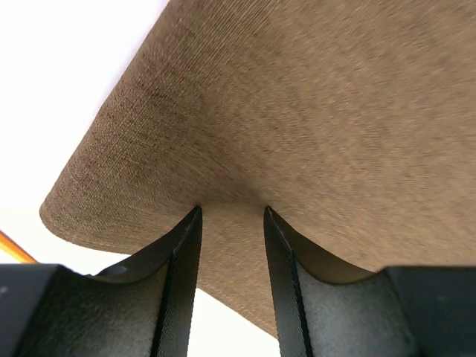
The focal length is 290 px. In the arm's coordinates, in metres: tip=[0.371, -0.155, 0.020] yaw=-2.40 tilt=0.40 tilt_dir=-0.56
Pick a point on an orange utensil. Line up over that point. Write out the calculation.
Orange utensil: pixel (9, 245)
Spot straight below the gripper: (234, 206)
Error right in the picture: about -0.146 m
Error up in the picture: about -0.041 m
Picture right, in the arm's axes = (cos(yaw), sin(yaw)) = (cos(-2.40), sin(-2.40)) = (-0.737, -0.675)
Picture up, in the arm's axes = (-sin(yaw), cos(yaw)) = (0.675, -0.737)
Move = error right * picture right + error up * picture up = -0.146 * (-0.737, -0.675) + (-0.041) * (0.675, -0.737) = (0.080, 0.129) m
Target = tip + move = (0.371, -0.155) + (0.080, 0.129) = (0.451, -0.026) m
Length of the move = sqrt(0.080^2 + 0.129^2) = 0.152 m
Already lined up (within 0.02 m)? 0.152 >= 0.02, so no
